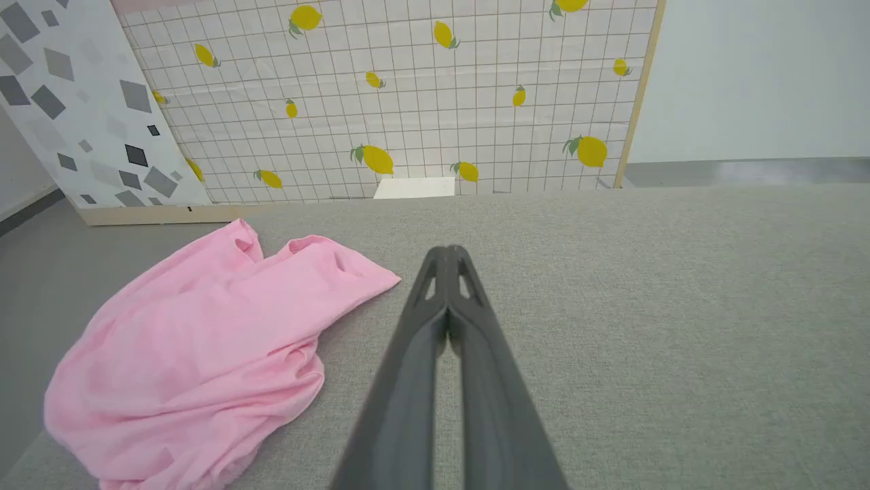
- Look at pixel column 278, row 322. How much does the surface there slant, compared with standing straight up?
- ~80 deg.
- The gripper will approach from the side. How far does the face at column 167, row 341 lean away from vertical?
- ~73 deg.
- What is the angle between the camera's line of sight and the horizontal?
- ~38 deg.
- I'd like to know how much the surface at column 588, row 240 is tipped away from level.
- ~0 deg.
